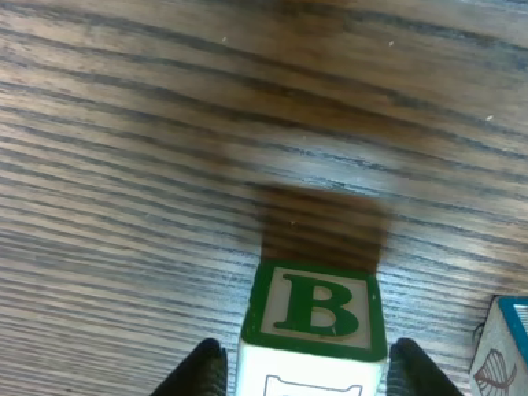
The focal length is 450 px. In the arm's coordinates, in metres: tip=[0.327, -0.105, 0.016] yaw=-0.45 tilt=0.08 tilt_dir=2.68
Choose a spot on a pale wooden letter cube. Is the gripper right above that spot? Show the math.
Pale wooden letter cube: pixel (313, 347)
Where the gripper would land: (295, 363)
Gap right in the image ≈ 0.004 m
Gap up in the image ≈ 0.011 m
Image right, in the arm's axes = (cos(yaw), sin(yaw)) = (cos(-0.45), sin(-0.45)) = (0.900, -0.435)
Image up, in the arm's axes = (-sin(yaw), cos(yaw)) = (0.435, 0.900)
Move = gap right · image right + gap up · image up = 0.004 · (0.900, -0.435) + 0.011 · (0.435, 0.900) = (0.008, 0.008) m
Goal = tip + move = (0.327, -0.105) + (0.008, 0.008) = (0.335, -0.097) m
Length of the move = √(0.008² + 0.008²) = 0.011 m
Lined up (within 0.02 m)? 0.011 < 0.02, so yes
